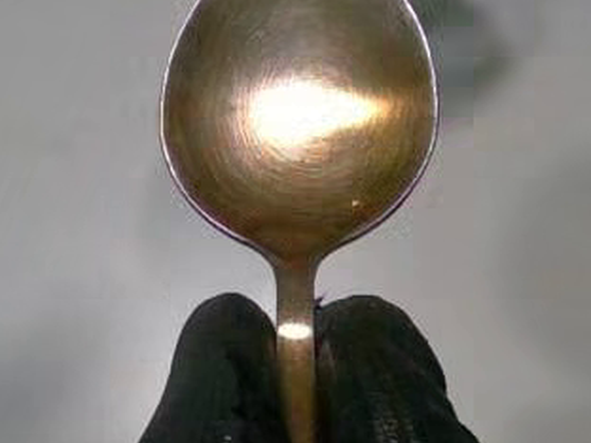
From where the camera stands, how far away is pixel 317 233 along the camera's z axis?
11.5cm

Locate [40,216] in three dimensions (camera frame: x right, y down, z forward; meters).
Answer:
(-0.068, -0.001, 0.199)

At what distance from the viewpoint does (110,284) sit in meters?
0.18

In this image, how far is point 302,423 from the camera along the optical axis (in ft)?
0.30

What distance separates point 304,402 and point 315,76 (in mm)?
51

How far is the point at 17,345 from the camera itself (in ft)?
0.56

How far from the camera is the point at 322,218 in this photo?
0.380 ft

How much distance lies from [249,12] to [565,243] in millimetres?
105

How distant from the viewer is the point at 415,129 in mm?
119

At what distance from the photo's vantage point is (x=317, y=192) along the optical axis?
0.383 feet

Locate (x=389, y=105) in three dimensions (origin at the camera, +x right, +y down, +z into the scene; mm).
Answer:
(14, -17, 120)

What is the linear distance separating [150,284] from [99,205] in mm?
32

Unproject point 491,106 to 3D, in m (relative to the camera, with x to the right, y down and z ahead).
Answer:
(0.055, -0.032, 0.225)

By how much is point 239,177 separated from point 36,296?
3.41 inches

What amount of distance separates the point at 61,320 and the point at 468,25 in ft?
0.52

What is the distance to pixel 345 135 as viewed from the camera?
0.12 m

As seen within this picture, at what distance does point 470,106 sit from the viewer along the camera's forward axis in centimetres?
22.5
